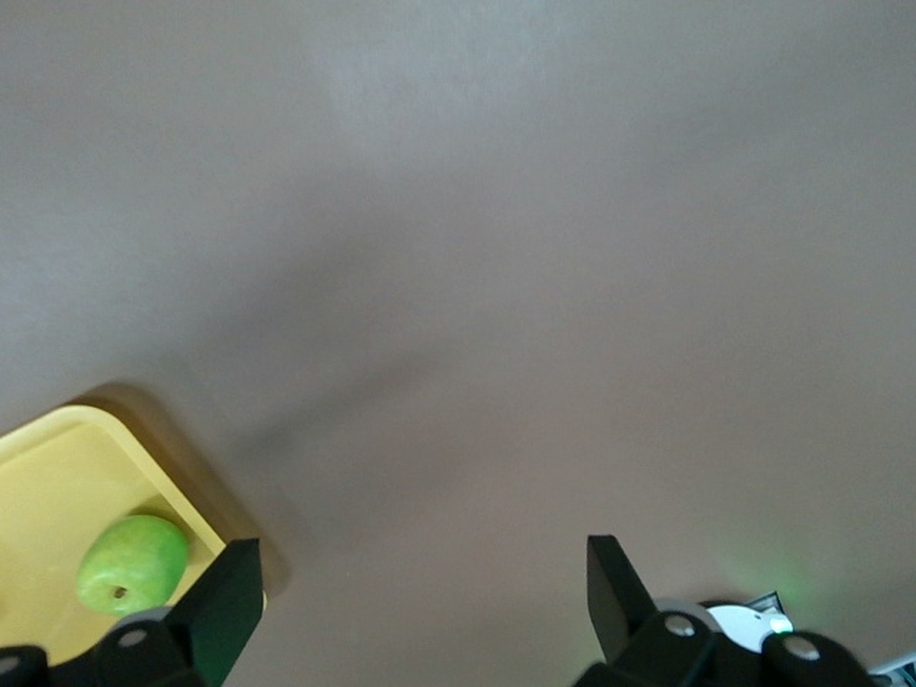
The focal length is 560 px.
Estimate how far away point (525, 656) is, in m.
0.624
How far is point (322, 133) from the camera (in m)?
0.398
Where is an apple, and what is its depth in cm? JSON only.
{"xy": [132, 568], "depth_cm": 44.0}
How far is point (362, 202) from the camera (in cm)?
41.9
